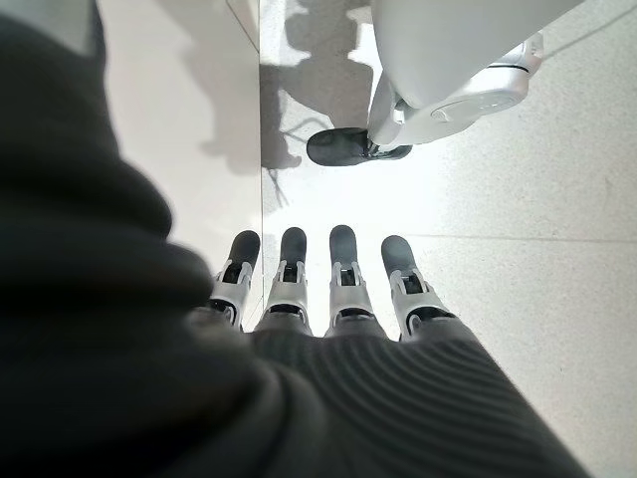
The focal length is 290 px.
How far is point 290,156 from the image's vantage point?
533mm

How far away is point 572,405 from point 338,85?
749mm

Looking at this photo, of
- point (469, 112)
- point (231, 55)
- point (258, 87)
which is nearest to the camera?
point (469, 112)

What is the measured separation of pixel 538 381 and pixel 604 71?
1.809ft

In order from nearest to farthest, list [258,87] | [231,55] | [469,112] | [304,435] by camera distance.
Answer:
1. [304,435]
2. [469,112]
3. [231,55]
4. [258,87]

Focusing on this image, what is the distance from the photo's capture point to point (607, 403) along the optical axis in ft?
1.803

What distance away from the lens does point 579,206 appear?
493mm

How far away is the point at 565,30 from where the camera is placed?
17.70 inches

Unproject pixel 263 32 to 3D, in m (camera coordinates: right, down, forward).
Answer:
(-0.049, -0.350, 0.494)

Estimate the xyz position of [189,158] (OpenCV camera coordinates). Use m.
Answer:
(-0.090, -0.072, 0.258)

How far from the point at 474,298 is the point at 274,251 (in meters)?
0.383

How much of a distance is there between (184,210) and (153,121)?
75mm

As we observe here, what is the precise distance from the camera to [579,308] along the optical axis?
0.524 metres

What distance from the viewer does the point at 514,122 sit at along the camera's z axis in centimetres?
48.3

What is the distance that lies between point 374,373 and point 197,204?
25.2 centimetres

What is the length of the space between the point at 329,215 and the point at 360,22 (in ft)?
1.051

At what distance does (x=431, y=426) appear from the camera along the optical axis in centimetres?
5.1

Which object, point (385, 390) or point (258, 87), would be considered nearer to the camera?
point (385, 390)

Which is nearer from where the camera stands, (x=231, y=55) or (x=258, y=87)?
(x=231, y=55)

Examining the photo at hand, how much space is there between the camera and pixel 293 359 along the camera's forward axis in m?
0.064

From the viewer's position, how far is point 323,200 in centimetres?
54.5

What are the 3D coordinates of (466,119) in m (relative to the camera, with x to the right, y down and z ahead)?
(0.149, -0.104, 0.253)
